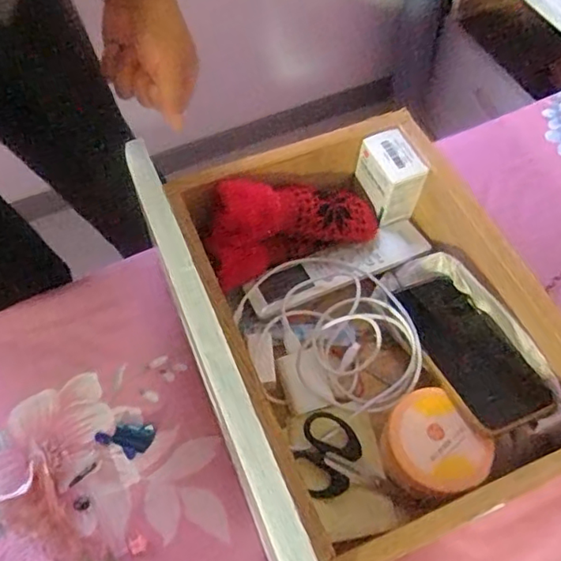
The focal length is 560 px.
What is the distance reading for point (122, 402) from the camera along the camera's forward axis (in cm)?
52.1

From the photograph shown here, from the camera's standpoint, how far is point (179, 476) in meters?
0.49

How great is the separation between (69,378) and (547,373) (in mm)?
418

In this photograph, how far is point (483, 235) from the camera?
490 millimetres

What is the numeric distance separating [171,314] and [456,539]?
314 mm

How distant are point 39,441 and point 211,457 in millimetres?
156

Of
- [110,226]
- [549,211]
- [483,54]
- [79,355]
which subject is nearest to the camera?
[79,355]

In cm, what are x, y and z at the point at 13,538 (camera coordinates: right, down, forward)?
(-22.2, 21.3, 46.7)

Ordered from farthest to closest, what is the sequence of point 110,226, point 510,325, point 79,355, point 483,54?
1. point 483,54
2. point 110,226
3. point 79,355
4. point 510,325

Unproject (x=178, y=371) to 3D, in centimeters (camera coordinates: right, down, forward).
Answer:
(-9.6, 8.5, 53.0)

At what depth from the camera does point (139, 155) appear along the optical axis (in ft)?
1.49

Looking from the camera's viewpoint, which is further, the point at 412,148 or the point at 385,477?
the point at 412,148

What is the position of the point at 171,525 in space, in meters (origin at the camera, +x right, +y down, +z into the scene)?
(-0.090, 0.202, 0.471)

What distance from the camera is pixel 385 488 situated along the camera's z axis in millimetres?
468

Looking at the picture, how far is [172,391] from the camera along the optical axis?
52.3 cm

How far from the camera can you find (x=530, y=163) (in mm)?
659

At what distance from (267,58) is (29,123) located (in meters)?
0.52

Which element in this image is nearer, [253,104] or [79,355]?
[79,355]

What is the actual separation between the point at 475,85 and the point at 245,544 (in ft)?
2.69

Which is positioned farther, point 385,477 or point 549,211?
point 549,211

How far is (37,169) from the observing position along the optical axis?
2.115ft

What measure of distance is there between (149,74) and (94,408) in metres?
0.30

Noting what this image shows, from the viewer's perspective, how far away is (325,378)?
50.4 centimetres
